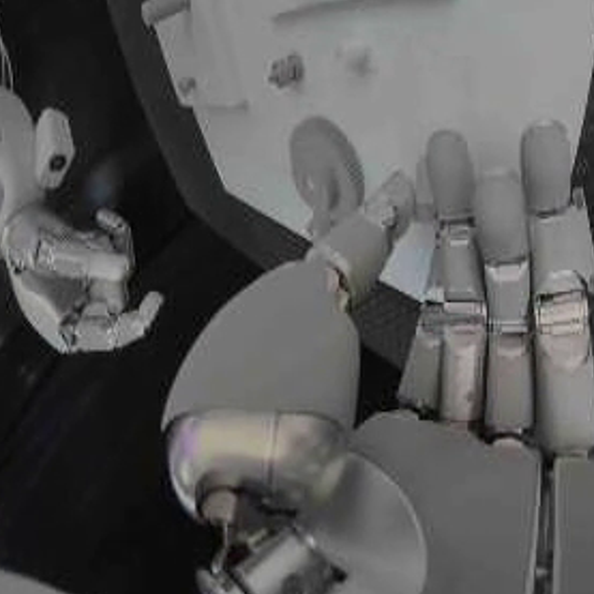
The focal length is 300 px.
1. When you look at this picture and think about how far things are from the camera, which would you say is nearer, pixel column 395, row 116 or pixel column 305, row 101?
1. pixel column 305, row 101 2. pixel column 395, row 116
2.
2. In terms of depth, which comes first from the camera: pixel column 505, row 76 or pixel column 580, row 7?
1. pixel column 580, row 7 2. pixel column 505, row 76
1.
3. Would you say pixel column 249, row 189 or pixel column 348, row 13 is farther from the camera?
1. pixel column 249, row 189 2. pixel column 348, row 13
1.
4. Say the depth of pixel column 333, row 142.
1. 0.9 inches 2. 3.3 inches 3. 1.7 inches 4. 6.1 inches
4.
